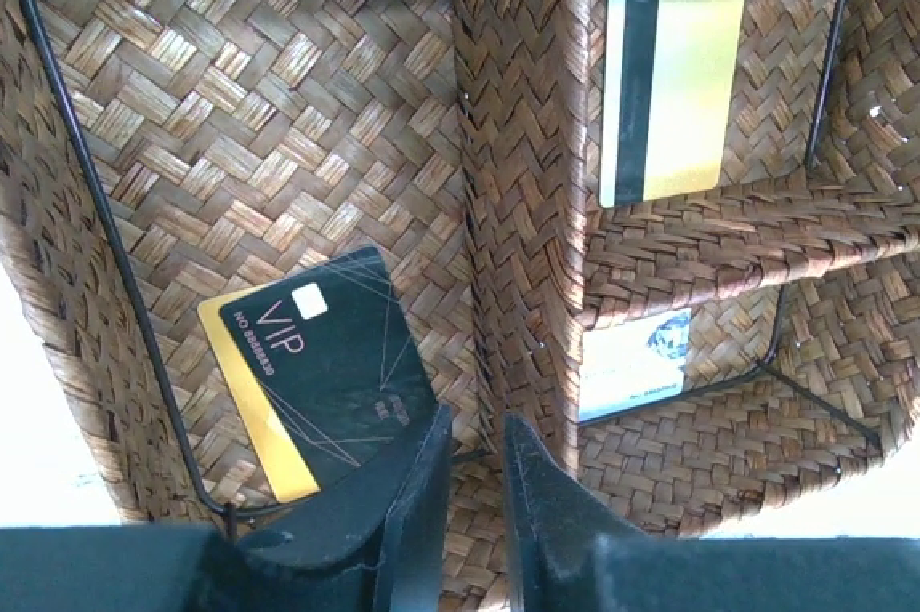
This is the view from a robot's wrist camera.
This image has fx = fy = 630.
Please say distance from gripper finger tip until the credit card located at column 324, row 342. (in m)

The credit card located at column 324, row 342 is 0.090 meters away.

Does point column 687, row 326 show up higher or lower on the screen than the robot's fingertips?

In the 2D image, point column 687, row 326 appears higher than the robot's fingertips.

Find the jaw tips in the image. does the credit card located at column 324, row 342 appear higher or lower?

In the image, the credit card located at column 324, row 342 appears higher than the jaw tips.

